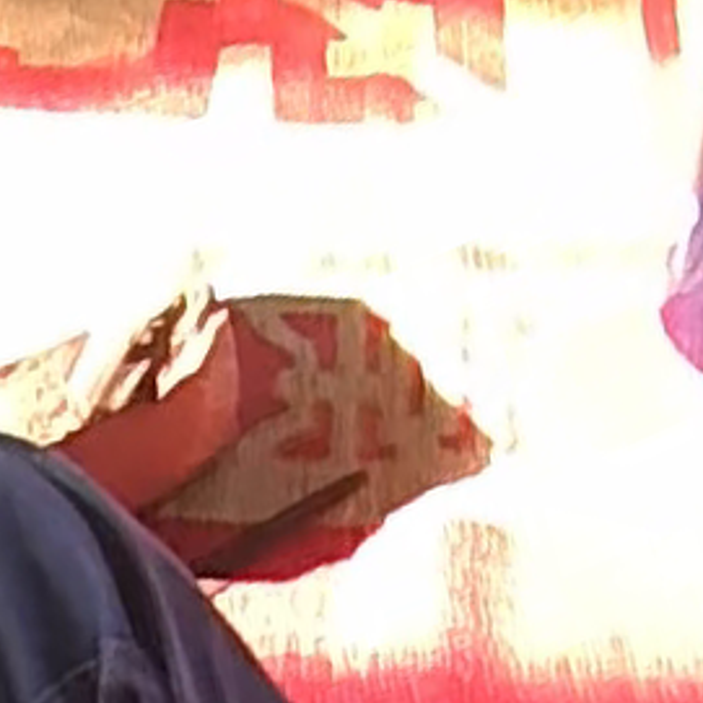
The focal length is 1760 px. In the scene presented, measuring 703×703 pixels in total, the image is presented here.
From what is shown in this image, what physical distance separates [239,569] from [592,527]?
14.5cm

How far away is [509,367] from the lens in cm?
78.1

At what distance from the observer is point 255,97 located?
0.889m

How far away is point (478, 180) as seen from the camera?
0.839 metres

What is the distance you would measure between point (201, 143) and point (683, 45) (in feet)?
0.868

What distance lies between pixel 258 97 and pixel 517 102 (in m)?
0.132

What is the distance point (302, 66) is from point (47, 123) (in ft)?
0.442

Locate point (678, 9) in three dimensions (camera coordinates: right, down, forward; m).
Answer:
(0.175, -0.184, 0.949)

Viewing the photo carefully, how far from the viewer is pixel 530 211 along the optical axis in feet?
2.745

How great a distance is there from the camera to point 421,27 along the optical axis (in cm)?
93.3

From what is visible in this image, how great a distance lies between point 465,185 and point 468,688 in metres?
0.264

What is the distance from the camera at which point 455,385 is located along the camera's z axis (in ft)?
2.510

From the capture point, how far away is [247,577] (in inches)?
27.54

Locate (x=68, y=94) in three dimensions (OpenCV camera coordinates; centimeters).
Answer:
(-14.5, -13.2, 89.3)

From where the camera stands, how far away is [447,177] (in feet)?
2.751

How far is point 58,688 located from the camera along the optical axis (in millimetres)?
403

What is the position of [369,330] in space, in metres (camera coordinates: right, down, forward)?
(0.008, -0.009, 0.796)
